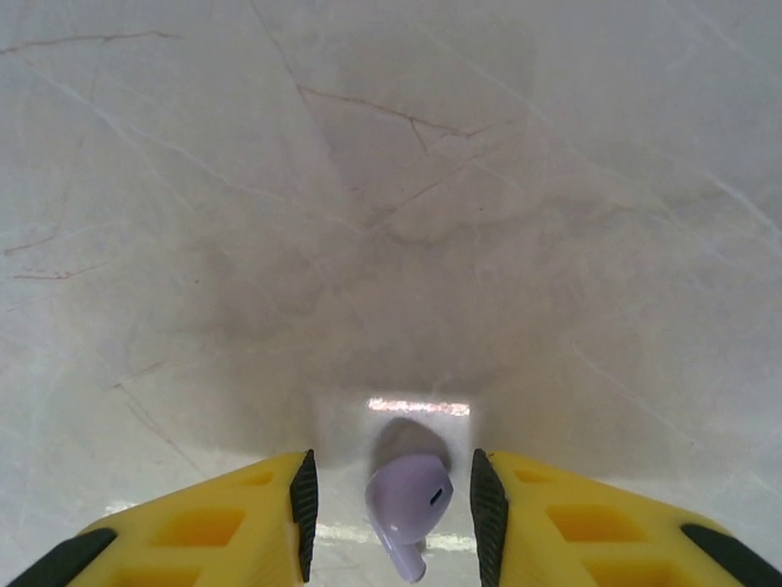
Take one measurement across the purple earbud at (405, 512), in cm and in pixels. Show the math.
Real span ≈ 1.4 cm
Edge pixels: (365, 498), (435, 523)
Apparent span = √((435 - 365)² + (523 - 498)²) = 74 px
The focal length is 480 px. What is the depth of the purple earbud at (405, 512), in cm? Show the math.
Distance from the camera = focal length × real span / apparent span = 480 × 1.4 / 74 = 9.1 cm
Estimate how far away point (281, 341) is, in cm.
8.8
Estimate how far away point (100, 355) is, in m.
0.093
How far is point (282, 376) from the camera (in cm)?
9.1
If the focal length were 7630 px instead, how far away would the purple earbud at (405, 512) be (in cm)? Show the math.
Distance from the camera = focal length × real span / apparent span = 7630 × 1.4 / 74 = 144.4 cm
